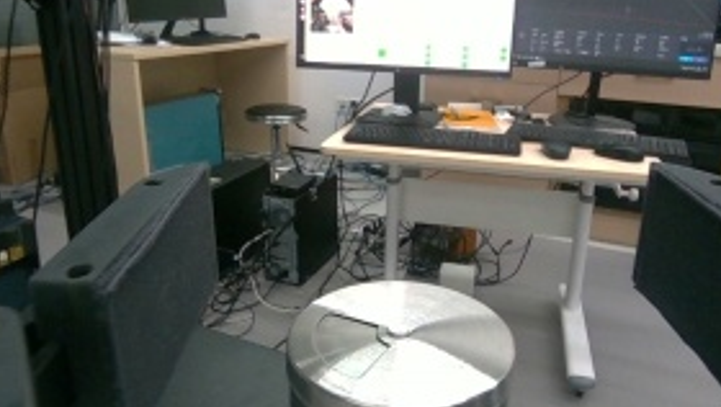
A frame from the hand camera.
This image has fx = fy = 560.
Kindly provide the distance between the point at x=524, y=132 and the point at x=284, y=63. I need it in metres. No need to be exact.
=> 2.36 metres
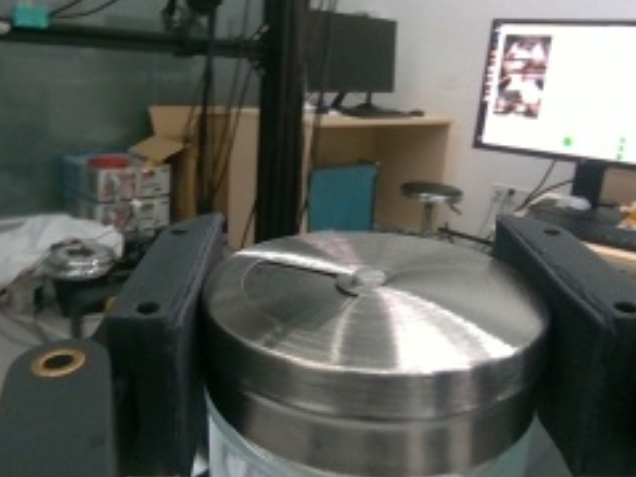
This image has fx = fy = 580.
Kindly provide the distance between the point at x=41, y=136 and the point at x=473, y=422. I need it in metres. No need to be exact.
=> 3.85 metres
